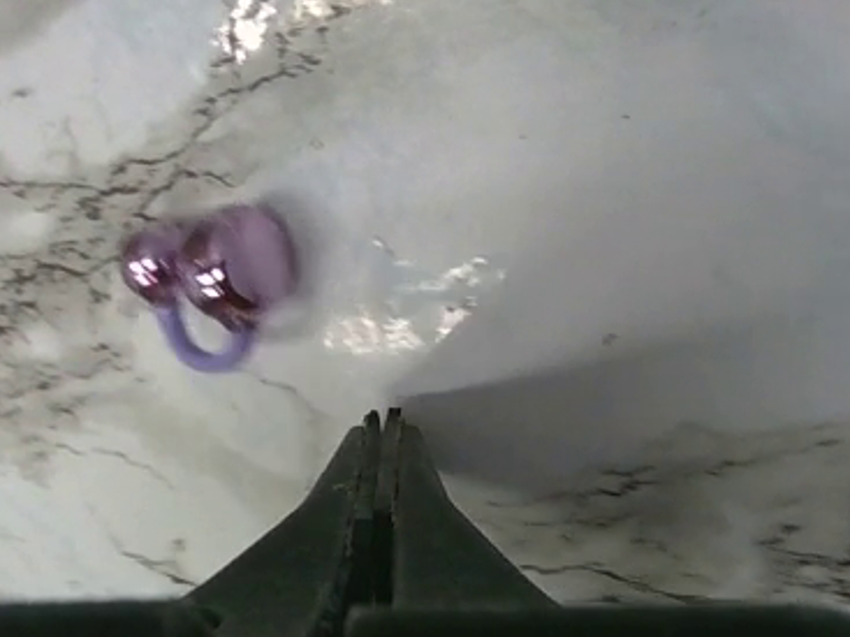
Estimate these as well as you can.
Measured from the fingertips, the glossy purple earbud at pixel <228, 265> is 1.5 inches away.
